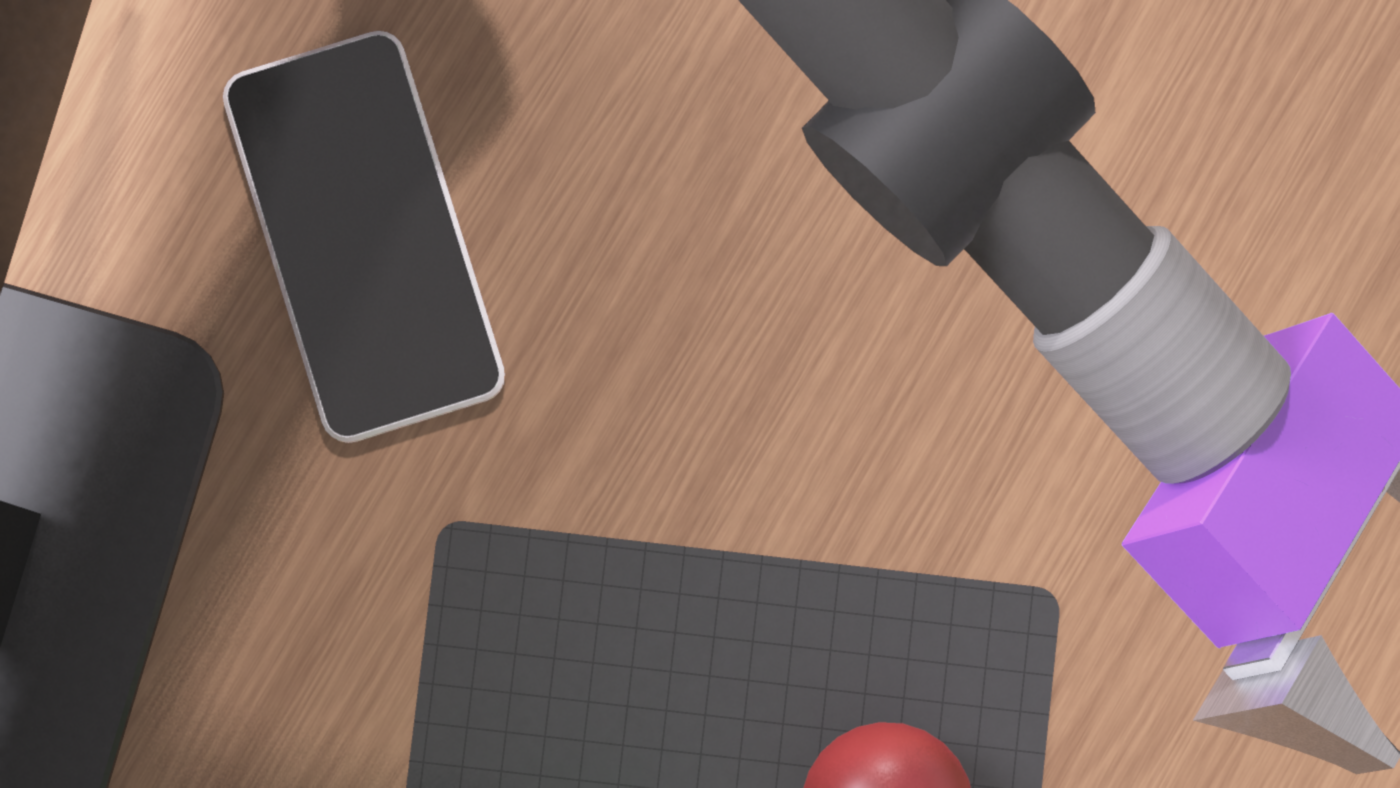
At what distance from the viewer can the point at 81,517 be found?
125.9cm

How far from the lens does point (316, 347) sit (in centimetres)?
126.9

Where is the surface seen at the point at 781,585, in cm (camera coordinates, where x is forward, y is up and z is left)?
(127.0, -7.5, -3.2)

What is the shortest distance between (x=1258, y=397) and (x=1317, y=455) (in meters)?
0.034

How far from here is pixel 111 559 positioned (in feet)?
4.126

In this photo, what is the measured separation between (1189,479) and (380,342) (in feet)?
1.250

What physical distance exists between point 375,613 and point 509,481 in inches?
2.89

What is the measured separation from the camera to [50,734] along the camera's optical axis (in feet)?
4.103

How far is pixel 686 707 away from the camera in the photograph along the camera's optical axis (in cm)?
126.5

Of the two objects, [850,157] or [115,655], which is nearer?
[850,157]

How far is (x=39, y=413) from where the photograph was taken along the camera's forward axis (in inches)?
49.71

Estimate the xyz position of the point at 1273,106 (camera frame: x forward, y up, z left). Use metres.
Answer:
(1.293, 0.114, -0.228)

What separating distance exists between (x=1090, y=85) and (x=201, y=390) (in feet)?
1.217

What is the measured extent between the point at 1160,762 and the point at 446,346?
323mm

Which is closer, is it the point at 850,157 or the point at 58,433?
the point at 850,157

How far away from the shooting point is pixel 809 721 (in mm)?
1265

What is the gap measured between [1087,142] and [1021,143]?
12.72 inches

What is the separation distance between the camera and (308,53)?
128.0 cm

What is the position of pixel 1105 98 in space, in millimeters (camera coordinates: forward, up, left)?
(1292, 118, -161)

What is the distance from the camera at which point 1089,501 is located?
4.186ft
